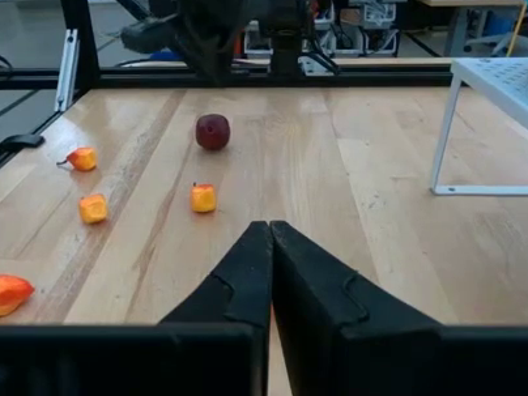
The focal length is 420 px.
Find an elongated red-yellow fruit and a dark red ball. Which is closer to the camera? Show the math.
Elongated red-yellow fruit: pixel (7, 289), depth ≈ 31.0 cm
Dark red ball: pixel (213, 124), depth ≈ 52.1 cm
Comparison: 31.0 < 52.1
Answer: elongated red-yellow fruit
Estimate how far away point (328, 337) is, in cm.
6.0
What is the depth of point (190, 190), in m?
0.460
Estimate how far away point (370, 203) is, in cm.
42.4
